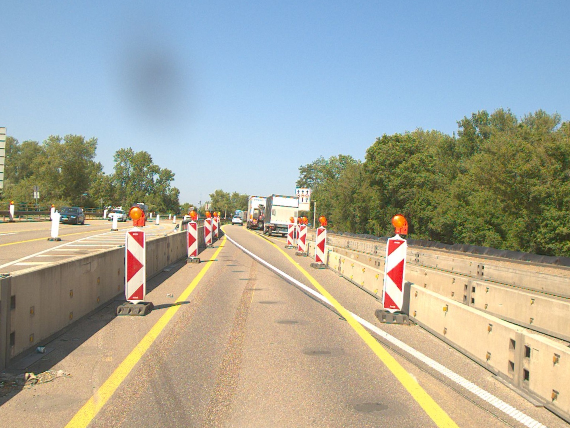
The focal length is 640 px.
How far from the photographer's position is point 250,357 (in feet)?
22.2

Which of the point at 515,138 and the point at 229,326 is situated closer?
the point at 229,326

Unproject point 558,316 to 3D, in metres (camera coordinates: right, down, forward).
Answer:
(3.88, 1.38, 9.17)

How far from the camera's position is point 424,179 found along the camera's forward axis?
64474mm

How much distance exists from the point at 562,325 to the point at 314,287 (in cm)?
527

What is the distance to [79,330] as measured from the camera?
828cm

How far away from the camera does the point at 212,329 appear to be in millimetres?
8367

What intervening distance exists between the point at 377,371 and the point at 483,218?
1709 inches

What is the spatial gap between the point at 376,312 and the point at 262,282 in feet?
14.6

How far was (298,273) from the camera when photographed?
16619mm

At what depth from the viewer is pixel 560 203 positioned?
35.8 meters

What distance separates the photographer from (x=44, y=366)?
20.7 feet

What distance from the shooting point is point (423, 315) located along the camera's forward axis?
30.7 feet

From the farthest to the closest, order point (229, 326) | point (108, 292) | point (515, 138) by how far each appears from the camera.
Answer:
point (515, 138), point (108, 292), point (229, 326)

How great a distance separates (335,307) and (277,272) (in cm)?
620

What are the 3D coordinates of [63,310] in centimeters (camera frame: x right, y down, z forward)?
(-273, 113, 784)

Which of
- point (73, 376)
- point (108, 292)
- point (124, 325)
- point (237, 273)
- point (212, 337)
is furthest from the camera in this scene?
point (237, 273)

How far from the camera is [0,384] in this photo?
5.51m

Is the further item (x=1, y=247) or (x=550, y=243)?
(x=550, y=243)

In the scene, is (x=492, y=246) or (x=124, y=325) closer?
(x=124, y=325)

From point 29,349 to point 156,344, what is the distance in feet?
4.77

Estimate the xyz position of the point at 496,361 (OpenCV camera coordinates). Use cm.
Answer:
(219, 145, 669)

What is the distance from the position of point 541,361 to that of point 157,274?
444 inches
